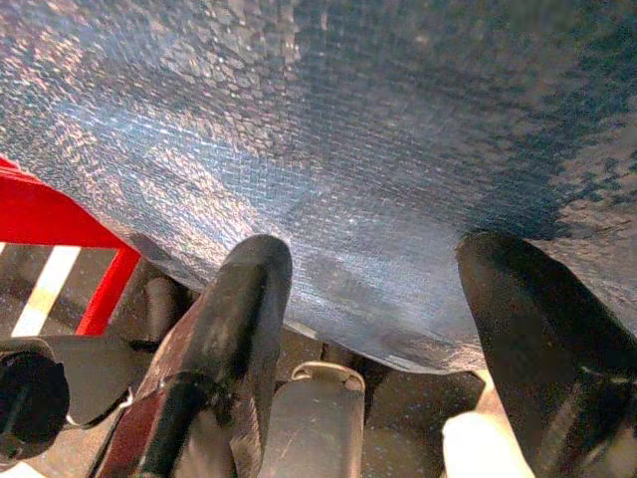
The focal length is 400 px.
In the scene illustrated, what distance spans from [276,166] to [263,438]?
0.187 ft

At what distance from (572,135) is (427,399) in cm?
60.8

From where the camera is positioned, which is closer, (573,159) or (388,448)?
(573,159)

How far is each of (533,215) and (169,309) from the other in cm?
68.3

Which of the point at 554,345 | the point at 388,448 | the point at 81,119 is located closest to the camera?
the point at 554,345

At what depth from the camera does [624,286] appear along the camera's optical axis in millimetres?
97

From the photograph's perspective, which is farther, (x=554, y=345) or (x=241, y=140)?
(x=241, y=140)

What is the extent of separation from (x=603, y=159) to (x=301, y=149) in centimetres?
5.4

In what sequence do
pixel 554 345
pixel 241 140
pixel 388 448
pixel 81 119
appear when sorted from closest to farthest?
pixel 554 345 < pixel 241 140 < pixel 81 119 < pixel 388 448

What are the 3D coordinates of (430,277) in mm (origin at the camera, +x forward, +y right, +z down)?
(124, 34, 13)

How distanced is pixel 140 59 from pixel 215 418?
67 millimetres

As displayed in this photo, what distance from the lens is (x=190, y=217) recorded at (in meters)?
0.167

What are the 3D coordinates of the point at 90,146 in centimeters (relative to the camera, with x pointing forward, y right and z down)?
(13.3, -7.5, -2.9)

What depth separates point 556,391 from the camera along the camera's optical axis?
0.061m

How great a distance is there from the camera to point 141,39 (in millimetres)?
72

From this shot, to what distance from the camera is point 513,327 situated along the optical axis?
0.239ft

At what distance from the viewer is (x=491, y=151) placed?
0.230 ft

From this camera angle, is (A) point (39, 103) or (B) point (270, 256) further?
(A) point (39, 103)

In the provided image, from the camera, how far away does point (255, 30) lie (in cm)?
6.3

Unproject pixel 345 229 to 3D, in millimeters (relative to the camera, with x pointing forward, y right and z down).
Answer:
(115, 8, -1)

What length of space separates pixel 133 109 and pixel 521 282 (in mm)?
93

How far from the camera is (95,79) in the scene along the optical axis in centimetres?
9.2

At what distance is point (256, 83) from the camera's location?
7.1 cm
